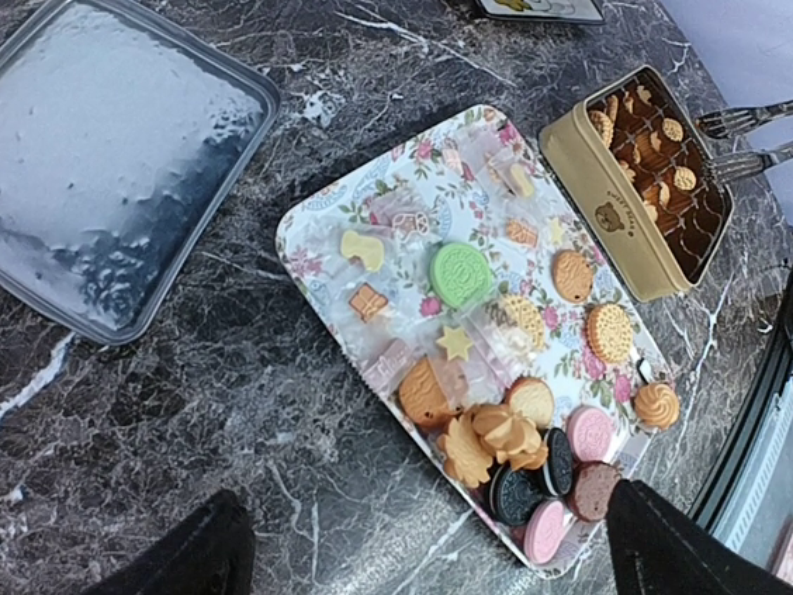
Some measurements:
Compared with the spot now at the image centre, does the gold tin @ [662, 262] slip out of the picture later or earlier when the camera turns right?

later

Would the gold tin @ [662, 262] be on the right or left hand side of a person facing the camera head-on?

left

